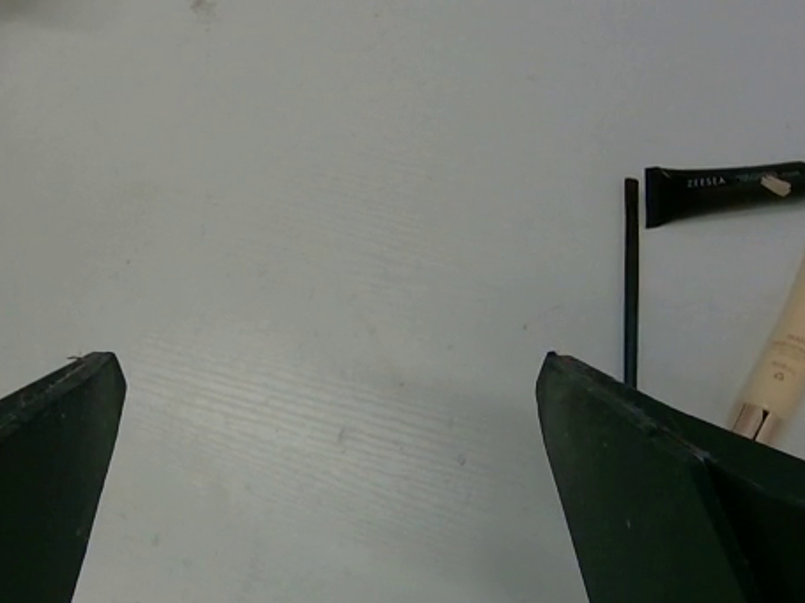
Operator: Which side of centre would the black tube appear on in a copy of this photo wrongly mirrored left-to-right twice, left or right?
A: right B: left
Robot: A
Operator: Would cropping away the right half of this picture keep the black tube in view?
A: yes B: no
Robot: B
